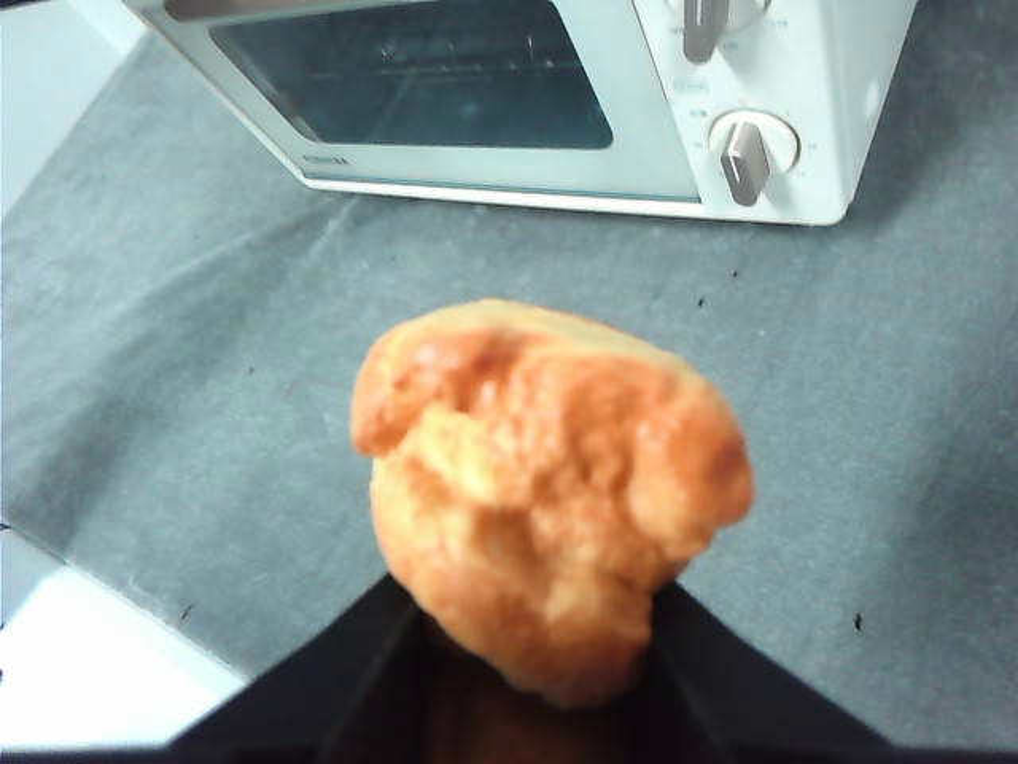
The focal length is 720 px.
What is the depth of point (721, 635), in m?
0.085
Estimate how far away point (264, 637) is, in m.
0.385
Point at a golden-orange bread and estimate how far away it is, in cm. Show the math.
Location: (543, 478)
Endpoints: (363, 361), (675, 577)
Span in the image = sqrt((675 - 363)**2 + (577 - 361)**2) = 379 px
Real span ~ 4.6 cm
Depth = focal length * real span / span in the image = 720 * 4.6 / 379 = 8.7 cm
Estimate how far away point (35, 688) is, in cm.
43.7
